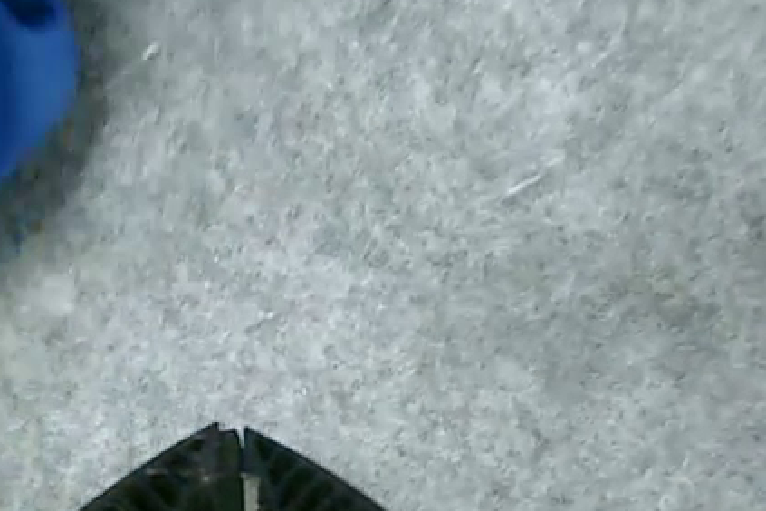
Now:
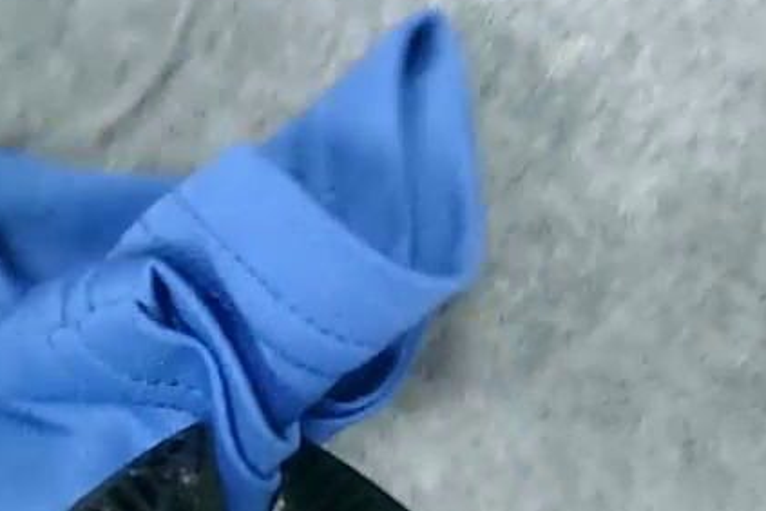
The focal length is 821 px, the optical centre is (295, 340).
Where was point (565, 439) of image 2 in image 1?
[634, 203]
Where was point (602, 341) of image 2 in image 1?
[673, 96]
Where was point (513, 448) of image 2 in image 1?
[581, 213]
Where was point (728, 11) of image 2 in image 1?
out of view
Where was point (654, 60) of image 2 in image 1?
out of view
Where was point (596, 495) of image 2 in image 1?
[662, 263]
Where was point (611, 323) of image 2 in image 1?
[683, 76]
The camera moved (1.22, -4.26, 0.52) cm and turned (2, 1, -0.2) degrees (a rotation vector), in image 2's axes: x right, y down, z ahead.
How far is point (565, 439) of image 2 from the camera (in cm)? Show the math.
Match in image 1: (634, 203)
Lens distortion: small
Corrected for the turn = (634, 203) rotated by (-2, -1, 0.2) degrees = (616, 234)
Parallax in y = 234 - 439 = -205 px
Pixels from centre = 234 - 340 = -106 px
Depth = (focal length × move down - pixels from centre × move ahead) / parallax = (821 × (-4.26) - (-106) × 0.52) / (-205) = (-3497.46 - (-55.12)) / (-205) = -3442.34 / (-205) = 16.8 cm
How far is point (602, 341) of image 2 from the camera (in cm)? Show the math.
Match in image 1: (673, 96)
Lens distortion: small
Corrected for the turn = (673, 96) rotated by (-2, -1, 0.2) degrees = (653, 130)
Parallax in y = 130 - 341 = -211 px
Pixels from centre = 130 - 340 = -210 px
Depth = (focal length × move down - pixels from centre × move ahead) / parallax = (821 × (-4.26) - (-210) × 0.52) / (-211) = (-3497.46 - (-109.2)) / (-211) = -3388.26 / (-211) = 16.1 cm
